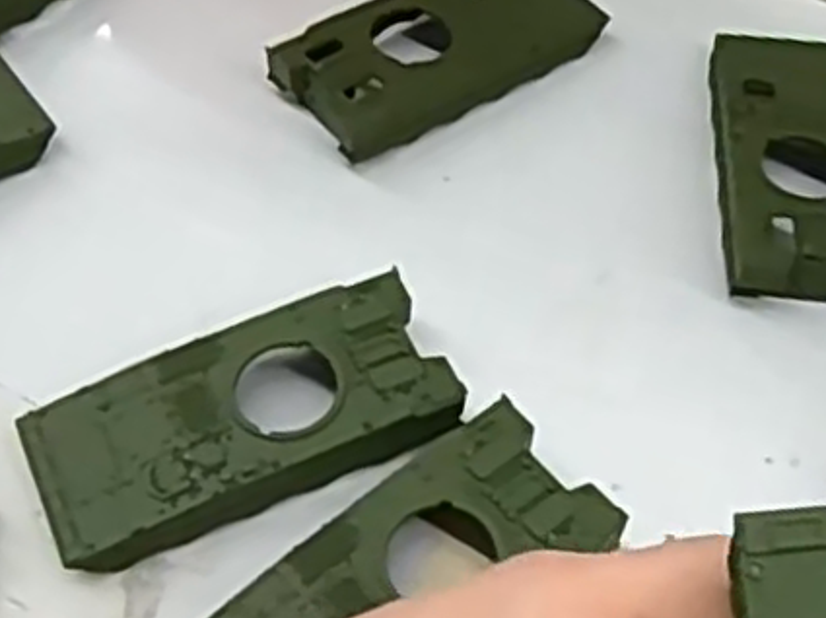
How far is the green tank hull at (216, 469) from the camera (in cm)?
31.7
